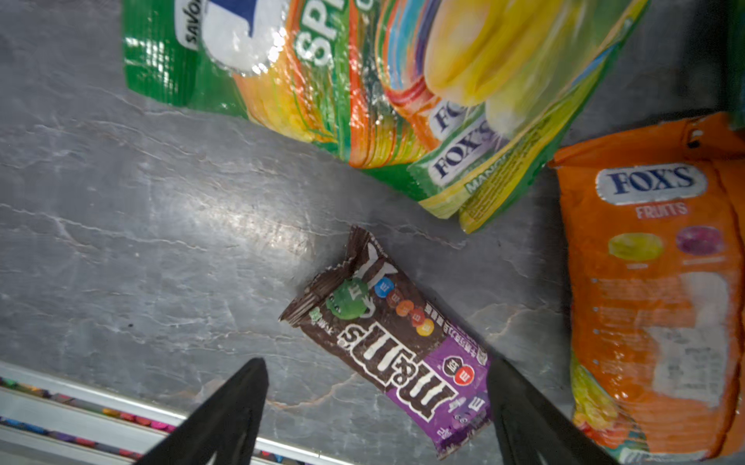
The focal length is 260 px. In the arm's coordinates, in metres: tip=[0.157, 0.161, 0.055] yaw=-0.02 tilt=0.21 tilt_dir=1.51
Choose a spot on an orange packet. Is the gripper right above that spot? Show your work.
Orange packet: at (648, 204)
Going straight down, the gripper lands at: (373, 321)
Offset right in the image ~ 0.113 m
Offset up in the image ~ 0.052 m
Image right, in the arm's axes = (cos(yaw), sin(yaw)) = (cos(-0.02), sin(-0.02)) = (1.000, -0.020)
Image up, in the arm's axes = (-sin(yaw), cos(yaw)) = (0.020, 1.000)
Move = offset right * image right + offset up * image up = 0.113 * (1.000, -0.020) + 0.052 * (0.020, 1.000) = (0.114, 0.050) m
Target = tip + move = (0.157, 0.161) + (0.114, 0.050) = (0.271, 0.211) m
Distance to move = sqrt(0.114**2 + 0.050**2) = 0.124 m
Lined up (within 0.02 m)? 0.124 >= 0.02, so no
